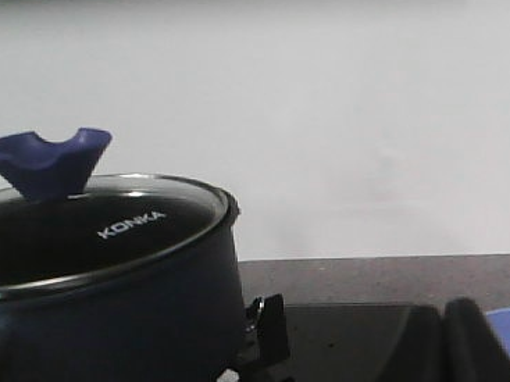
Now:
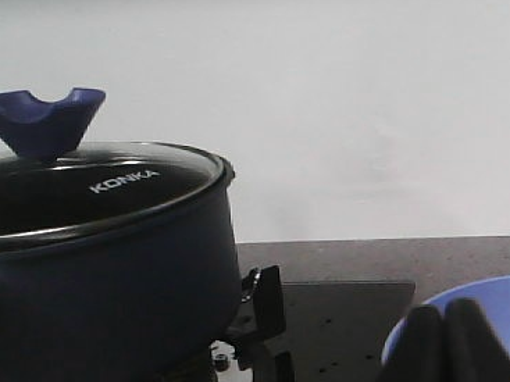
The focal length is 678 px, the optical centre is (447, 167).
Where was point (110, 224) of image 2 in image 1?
[118, 270]
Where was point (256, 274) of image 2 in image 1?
[260, 303]
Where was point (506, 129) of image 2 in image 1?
[506, 149]
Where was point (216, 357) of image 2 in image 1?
out of view
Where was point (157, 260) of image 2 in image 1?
[164, 302]
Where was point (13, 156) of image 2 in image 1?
[20, 197]
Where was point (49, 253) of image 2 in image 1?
[59, 300]
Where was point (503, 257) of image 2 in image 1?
[504, 277]
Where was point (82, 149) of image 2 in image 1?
[89, 187]
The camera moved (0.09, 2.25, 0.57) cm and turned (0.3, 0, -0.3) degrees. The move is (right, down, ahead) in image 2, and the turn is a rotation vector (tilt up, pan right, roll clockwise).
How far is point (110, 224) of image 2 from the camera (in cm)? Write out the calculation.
Same point in image 1: (118, 270)
Lens distortion: small
With the camera's turn undone = (118, 270) rotated by (-0.3, 0, 0.3) degrees = (117, 272)
Shift in y = 272 − 224 = 48 px
Pixels from centre = 272 − 167 = 105 px
Depth = (focal length × move down − pixels from centre × move ahead) ÷ shift = (678 × 2.25 − 105 × 0.57) ÷ 48 = (1525.5 − 59.85) ÷ 48 = 1465.65 ÷ 48 = 30.5 cm
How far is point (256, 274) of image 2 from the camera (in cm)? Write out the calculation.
Same point in image 1: (260, 303)
Lens distortion: small
With the camera's turn undone = (260, 303) rotated by (-0.3, 0, 0.3) degrees = (259, 306)
Shift in y = 306 − 274 = 32 px
Pixels from centre = 306 − 167 = 139 px
Depth = (focal length × move down − pixels from centre × move ahead) ÷ shift = (678 × 2.25 − 139 × 0.57) ÷ 32 = (1525.5 − 79.23) ÷ 32 = 1446.27 ÷ 32 = 45.2 cm
